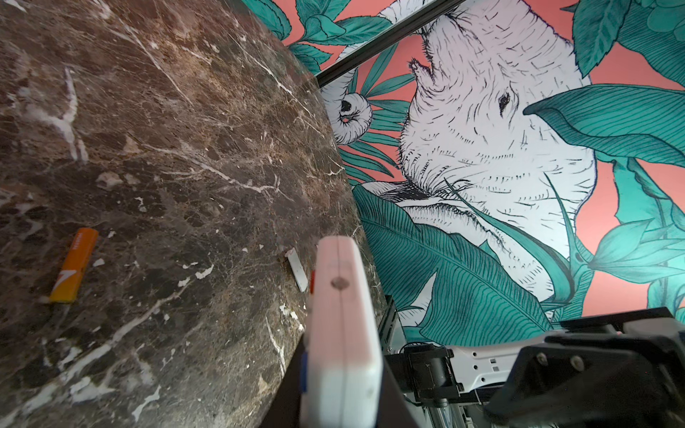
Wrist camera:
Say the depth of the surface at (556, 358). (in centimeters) 14.9 centimeters
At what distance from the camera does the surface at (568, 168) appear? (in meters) 0.608 meters
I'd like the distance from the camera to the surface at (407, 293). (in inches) 30.4 inches
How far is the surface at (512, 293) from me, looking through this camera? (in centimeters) 66.5 centimeters
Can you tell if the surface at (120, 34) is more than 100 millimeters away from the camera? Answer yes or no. Yes
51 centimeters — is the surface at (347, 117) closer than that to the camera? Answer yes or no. No
